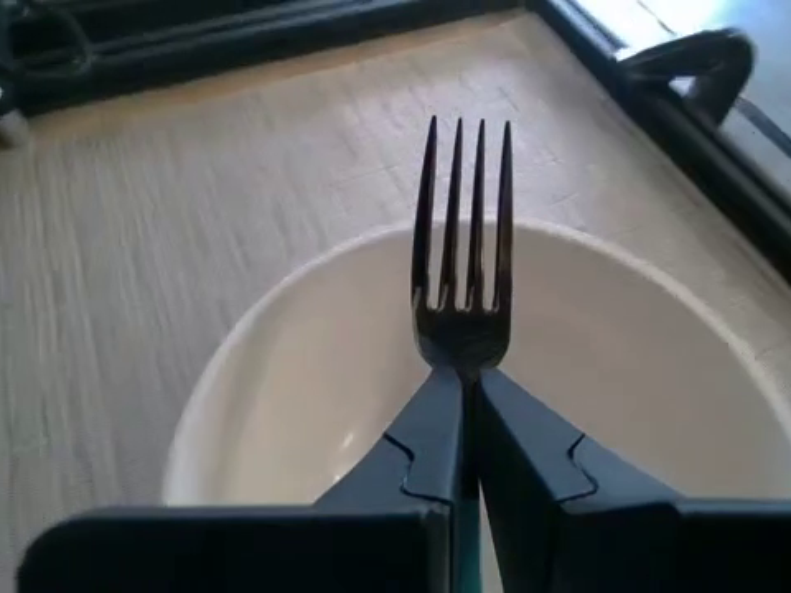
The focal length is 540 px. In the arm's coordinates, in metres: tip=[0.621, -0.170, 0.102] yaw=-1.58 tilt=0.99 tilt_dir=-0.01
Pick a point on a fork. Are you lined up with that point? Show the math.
Fork: pixel (462, 328)
Spot straight below the gripper: (448, 513)
Error right in the image ≈ -0.002 m
Error up in the image ≈ 0.012 m
Image right, in the arm's axes = (cos(yaw), sin(yaw)) = (cos(-1.58), sin(-1.58)) = (-0.009, -1.000)
Image up, in the arm's axes = (-sin(yaw), cos(yaw)) = (1.000, -0.009)
Move = error right · image right + error up · image up = -0.002 · (-0.009, -1.000) + 0.012 · (1.000, -0.009) = (0.012, 0.002) m
Goal = tip + move = (0.621, -0.170) + (0.012, 0.002) = (0.633, -0.168) m
Distance to move = √(0.012² + 0.002²) = 0.012 m
Lined up (within 0.02 m)? 0.012 < 0.02, so yes
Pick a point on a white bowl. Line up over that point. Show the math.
White bowl: pixel (630, 359)
Spot straight below the gripper: (448, 513)
Error right in the image ≈ 0.054 m
Error up in the image ≈ 0.032 m
Image right, in the arm's axes = (cos(yaw), sin(yaw)) = (cos(-1.58), sin(-1.58)) = (-0.009, -1.000)
Image up, in the arm's axes = (-sin(yaw), cos(yaw)) = (1.000, -0.009)
Move = error right · image right + error up · image up = 0.054 · (-0.009, -1.000) + 0.032 · (1.000, -0.009) = (0.032, -0.054) m
Goal = tip + move = (0.621, -0.170) + (0.032, -0.054) = (0.653, -0.224) m
Distance to move = √(0.032² + (-0.054)²) = 0.063 m
Lined up to begin with (within 0.02 m)? 0.063 ≥ 0.02, so no
